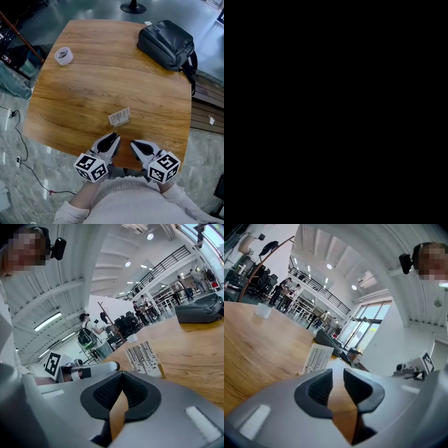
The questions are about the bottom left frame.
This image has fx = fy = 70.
[request] Can you measure the card at <143, 357> to the point at <121, 283>?
[reply] Taking depth into account, the card at <143, 357> and the point at <121, 283> are 7.01 m apart.
[request] Does the camera see the card at <143, 357> from a shorter distance than the point at <96, 307>?
[reply] Yes.
[request] Depth estimate for the point at <103, 342>, please.
[reply] The camera is separated from the point at <103, 342> by 1.44 m.
[request] I want to know how far the point at <146, 364> is from the camera.
[reply] Seen from the camera, the point at <146, 364> lies at a depth of 0.18 m.
[request] For this photo, is the point at <121, 283> or the point at <78, 289> closer to the camera?
[reply] Between the point at <78, 289> and the point at <121, 283>, the nearer to the camera turns out to be the point at <78, 289>.
[request] How far into the scene is the point at <143, 294>, counting from the camera?
[reply] The depth of the point at <143, 294> is 4.98 m.
[request] Depth to the point at <111, 289>, please.
[reply] Seen from the camera, the point at <111, 289> lies at a depth of 5.56 m.
[request] how far is the point at <143, 294> from the point at <96, 307> in real life
[reply] Measured point to point, the point at <96, 307> and the point at <143, 294> are 4.63 m apart.
